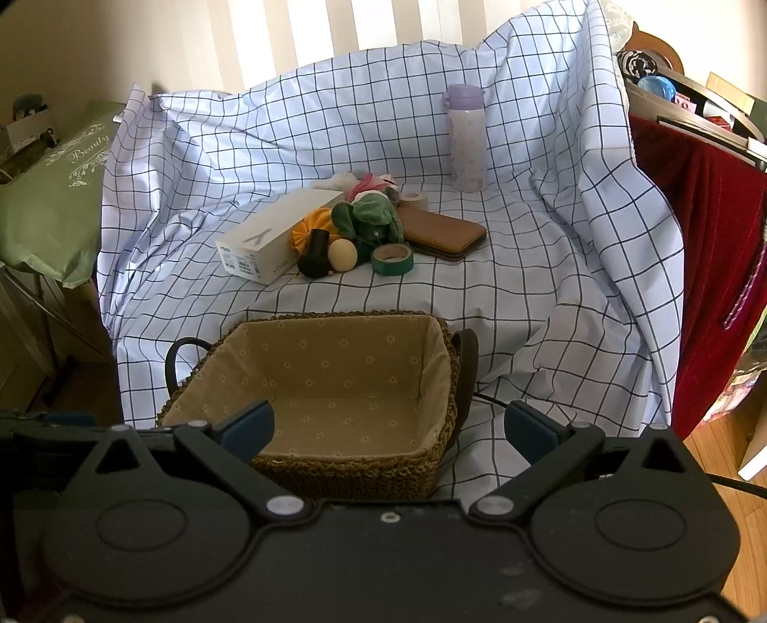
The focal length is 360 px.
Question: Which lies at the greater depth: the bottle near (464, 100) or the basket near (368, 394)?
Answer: My answer is the bottle.

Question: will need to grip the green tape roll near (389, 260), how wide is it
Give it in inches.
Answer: It's about 1.8 in across.

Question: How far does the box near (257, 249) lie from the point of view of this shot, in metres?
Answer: 0.393 m.

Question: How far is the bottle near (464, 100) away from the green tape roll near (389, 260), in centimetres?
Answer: About 30.3 cm apart.

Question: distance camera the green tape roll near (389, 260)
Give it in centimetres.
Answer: Looks like 40.3 cm.

